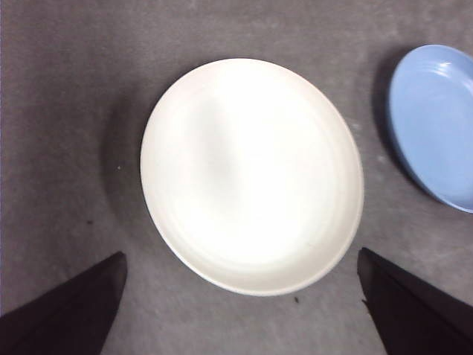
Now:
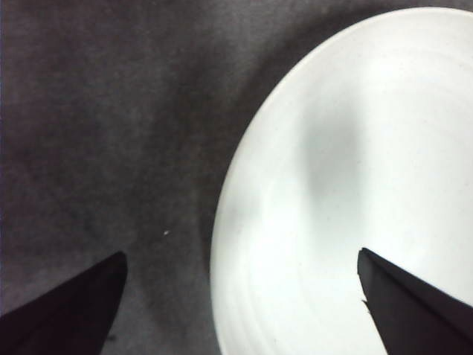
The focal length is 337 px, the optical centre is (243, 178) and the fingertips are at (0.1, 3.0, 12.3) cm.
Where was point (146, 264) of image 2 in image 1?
[108, 183]
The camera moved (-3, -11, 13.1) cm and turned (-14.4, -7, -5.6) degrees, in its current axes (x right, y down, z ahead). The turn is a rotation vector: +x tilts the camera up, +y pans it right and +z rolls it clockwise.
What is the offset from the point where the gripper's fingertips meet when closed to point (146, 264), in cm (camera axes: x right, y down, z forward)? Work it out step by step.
Same point in image 1: (108, 183)
Lens distortion: small
Corrected for the turn = (108, 183) rotated by (14.4, 7, 5.6) degrees = (155, 87)
Parallax in y = 87 − 264 = -177 px
Pixels from centre = 87 − 178 = -91 px
Depth = (focal length × move down − pixels from centre × move ahead) / parallax = (337 × (-11) − (-91) × 13.1) / (-177) = (-3707 − (-1192.1)) / (-177) = -2514.9 / (-177) = 14.2 cm
Right of the camera = (x − centre x) × depth / focal length = (146 − 243) × 14.2 / 337 = -4.1 cm
Down from the camera = (y − centre y) × depth / focal length = (264 − 178) × 14.2 / 337 = 3.6 cm
From the fingertips = (right, down, depth) − fingertips = (-4.1, 3.6, 14.2) − (0.1, 3.0, 12.3) = (-4.2, 0.6, 1.9) cm
Between the fingers? no
